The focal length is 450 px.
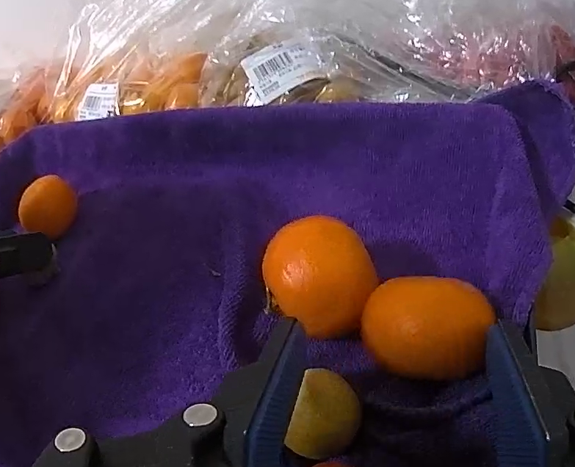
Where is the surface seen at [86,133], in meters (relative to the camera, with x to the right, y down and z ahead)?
(-0.139, -0.064, 0.280)

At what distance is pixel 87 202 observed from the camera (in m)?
0.27

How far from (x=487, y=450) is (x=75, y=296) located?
0.20m

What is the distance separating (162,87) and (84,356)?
0.19m

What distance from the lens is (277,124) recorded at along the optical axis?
229 mm

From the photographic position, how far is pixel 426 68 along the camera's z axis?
0.766ft

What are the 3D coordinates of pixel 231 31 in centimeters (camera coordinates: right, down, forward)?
(-4.7, -14.5, 30.7)

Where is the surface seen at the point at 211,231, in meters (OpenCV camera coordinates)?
(-0.038, -0.001, 0.219)

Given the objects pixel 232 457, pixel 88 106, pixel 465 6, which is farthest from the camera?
pixel 88 106

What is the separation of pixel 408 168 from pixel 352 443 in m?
0.12

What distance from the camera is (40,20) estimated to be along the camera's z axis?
40.1 cm

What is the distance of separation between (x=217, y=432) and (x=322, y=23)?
242 mm

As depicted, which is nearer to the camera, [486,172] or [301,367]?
[301,367]

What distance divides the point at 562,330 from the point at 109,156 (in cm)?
27.0

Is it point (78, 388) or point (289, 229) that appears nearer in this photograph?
point (289, 229)

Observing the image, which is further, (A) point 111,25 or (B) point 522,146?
(A) point 111,25

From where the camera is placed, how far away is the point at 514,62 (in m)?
0.20

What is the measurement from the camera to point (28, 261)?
0.20 metres

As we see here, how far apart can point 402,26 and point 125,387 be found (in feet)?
0.78

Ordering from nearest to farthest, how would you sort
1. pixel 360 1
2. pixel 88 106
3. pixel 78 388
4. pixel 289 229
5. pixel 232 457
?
pixel 232 457 < pixel 289 229 < pixel 78 388 < pixel 360 1 < pixel 88 106

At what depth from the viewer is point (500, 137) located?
17.4 centimetres

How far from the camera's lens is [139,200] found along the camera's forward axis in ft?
0.84

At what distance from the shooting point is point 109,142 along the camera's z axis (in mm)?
274
